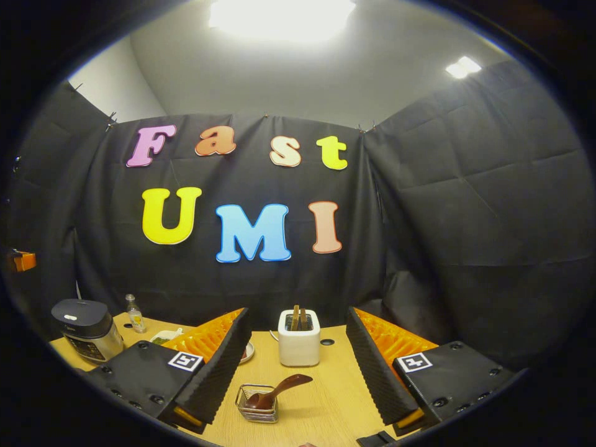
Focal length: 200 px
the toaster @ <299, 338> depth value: 0.457 meters
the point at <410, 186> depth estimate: 0.855 meters
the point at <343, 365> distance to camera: 0.441 meters
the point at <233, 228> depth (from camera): 0.937 meters
